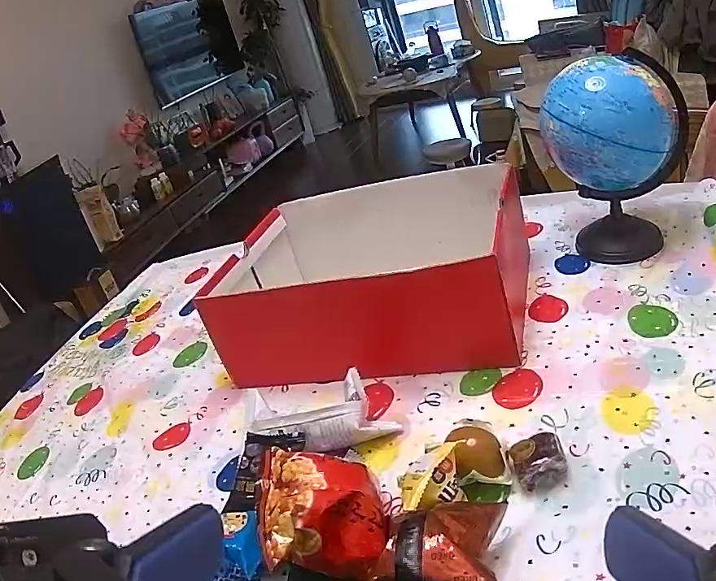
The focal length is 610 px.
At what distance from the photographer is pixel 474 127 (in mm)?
3872

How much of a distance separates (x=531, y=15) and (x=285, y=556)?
17.077 feet

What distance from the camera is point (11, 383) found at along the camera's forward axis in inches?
35.52

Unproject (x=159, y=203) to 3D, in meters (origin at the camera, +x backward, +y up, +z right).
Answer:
(-3.375, 0.522, -1.154)

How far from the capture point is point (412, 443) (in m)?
0.45

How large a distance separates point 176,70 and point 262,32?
3.439ft

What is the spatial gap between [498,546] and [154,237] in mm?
3116

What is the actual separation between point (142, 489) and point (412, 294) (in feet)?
0.97

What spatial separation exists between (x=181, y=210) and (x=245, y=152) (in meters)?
0.89

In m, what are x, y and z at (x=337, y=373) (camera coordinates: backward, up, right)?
(-0.549, -0.075, -0.019)

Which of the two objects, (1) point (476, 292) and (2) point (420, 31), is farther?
(2) point (420, 31)

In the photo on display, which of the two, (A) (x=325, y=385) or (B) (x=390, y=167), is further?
(B) (x=390, y=167)

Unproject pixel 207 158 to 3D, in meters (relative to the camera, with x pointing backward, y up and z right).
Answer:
(-3.851, 0.877, -0.995)

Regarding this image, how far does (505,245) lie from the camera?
50.3cm

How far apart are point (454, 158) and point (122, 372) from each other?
2.84 m

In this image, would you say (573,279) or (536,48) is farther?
(536,48)

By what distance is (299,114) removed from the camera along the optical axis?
191.14 inches

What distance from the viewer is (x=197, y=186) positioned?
360.5 cm

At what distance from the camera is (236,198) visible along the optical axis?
4023 mm

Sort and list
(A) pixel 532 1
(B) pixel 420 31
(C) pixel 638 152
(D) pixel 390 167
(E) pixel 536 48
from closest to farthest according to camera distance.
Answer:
1. (C) pixel 638 152
2. (E) pixel 536 48
3. (D) pixel 390 167
4. (A) pixel 532 1
5. (B) pixel 420 31

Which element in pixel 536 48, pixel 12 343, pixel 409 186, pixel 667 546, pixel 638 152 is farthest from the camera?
pixel 536 48

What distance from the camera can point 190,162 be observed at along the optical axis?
144.66 inches

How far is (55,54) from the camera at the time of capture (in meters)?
2.95
